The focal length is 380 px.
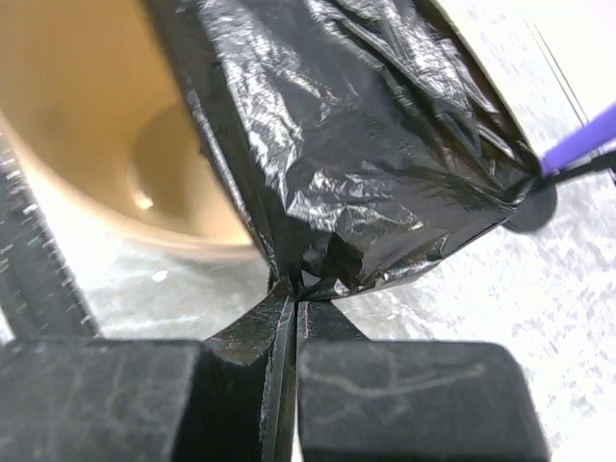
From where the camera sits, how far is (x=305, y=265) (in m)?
0.129

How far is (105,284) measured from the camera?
37.6cm

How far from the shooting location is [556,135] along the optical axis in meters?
0.563

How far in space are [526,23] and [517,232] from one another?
33.9 cm

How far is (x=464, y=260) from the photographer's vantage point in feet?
1.592

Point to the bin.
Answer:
(86,125)

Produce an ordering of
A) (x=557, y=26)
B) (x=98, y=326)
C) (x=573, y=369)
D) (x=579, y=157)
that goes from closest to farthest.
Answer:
(x=98, y=326)
(x=579, y=157)
(x=573, y=369)
(x=557, y=26)

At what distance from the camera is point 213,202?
0.414 m

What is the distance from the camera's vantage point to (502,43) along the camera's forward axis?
56.5 cm

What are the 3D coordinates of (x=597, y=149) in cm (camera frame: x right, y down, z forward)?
(31.6, -8.9, 41.9)

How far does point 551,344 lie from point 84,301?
22.18 inches

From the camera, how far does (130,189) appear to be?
370 millimetres

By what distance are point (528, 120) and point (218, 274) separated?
0.490 metres

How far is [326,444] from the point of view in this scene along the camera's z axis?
0.094 ft

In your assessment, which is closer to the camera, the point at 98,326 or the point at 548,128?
the point at 98,326

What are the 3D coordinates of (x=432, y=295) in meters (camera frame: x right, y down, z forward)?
(0.145, 0.082, 0.466)

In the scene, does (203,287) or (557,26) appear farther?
(557,26)

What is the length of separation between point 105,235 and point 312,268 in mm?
331

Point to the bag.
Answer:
[356, 144]
